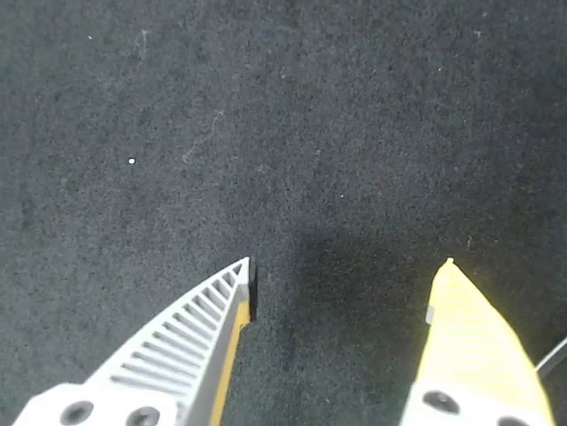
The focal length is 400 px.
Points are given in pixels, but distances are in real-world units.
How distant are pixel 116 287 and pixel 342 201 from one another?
10.2 cm

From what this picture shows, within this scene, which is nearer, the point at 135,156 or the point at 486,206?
the point at 486,206

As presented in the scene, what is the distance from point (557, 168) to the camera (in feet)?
0.500

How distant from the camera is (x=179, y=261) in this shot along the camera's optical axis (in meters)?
0.169

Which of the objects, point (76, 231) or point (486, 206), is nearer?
point (486, 206)

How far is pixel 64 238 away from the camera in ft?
0.580

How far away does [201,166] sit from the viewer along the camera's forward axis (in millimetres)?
172

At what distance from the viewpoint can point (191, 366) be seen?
3.47 inches

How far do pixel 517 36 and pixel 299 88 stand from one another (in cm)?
8.9

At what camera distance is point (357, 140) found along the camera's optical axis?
0.537 ft

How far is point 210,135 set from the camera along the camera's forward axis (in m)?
0.172

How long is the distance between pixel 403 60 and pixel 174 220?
0.116 meters

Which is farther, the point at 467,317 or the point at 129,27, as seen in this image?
the point at 129,27

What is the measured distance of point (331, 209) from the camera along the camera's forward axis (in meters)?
0.162

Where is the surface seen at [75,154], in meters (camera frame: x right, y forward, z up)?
(-0.092, 0.180, 0.026)

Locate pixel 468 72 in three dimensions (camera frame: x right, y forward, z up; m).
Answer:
(0.074, 0.160, 0.056)

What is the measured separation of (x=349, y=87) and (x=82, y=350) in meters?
0.157

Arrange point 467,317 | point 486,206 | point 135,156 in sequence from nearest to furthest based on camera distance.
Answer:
point 467,317
point 486,206
point 135,156

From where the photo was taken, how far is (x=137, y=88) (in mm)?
179

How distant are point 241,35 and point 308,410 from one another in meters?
0.157

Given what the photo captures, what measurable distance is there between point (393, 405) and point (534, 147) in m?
0.112

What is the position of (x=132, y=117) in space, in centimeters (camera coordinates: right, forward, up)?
(-6.6, 17.8, 4.2)

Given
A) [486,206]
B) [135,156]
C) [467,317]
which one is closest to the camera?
[467,317]
